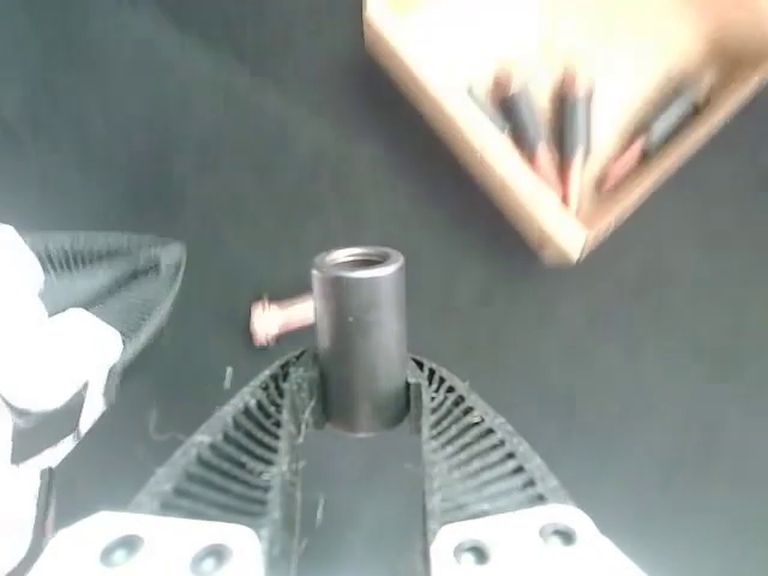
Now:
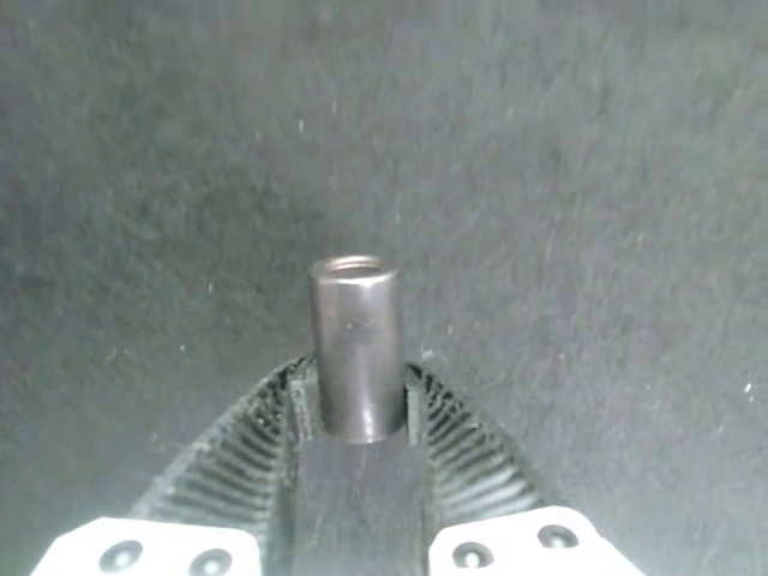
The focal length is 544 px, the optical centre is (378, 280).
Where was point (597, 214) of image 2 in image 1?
[578, 447]
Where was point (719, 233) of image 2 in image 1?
[631, 480]
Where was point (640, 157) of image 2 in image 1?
[607, 429]
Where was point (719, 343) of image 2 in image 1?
[611, 534]
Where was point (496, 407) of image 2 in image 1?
hidden
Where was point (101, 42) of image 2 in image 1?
hidden
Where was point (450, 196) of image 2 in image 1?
[514, 409]
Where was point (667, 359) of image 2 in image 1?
hidden
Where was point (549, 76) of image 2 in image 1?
[580, 375]
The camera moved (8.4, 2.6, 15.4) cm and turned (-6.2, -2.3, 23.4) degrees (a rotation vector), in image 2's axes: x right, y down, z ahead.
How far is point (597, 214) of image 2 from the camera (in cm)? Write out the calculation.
In image 1: (578, 447)
Lens distortion: small
Without the rotation = (578, 447) rotated by (6.2, 2.3, -23.4) degrees = (637, 292)
Disparity in y = 292 − 214 = 78 px
Pixels from centre = 292 − 280 = 12 px
Depth = (focal length × move down − pixels from centre × move ahead) / disparity = (544 × 2.6 − 12 × 15.4) / 78 = (1414.4 − 184.8) / 78 = 1229.6 / 78 = 15.8 cm
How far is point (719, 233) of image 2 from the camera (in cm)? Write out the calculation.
In image 1: (631, 480)
Lens distortion: small
Without the rotation = (631, 480) rotated by (6.2, 2.3, -23.4) degrees = (699, 301)
Disparity in y = 301 − 233 = 68 px
Pixels from centre = 301 − 280 = 21 px
Depth = (focal length × move down − pixels from centre × move ahead) / disparity = (544 × 2.6 − 21 × 15.4) / 68 = (1414.4 − 323.4) / 68 = 1091 / 68 = 16.0 cm
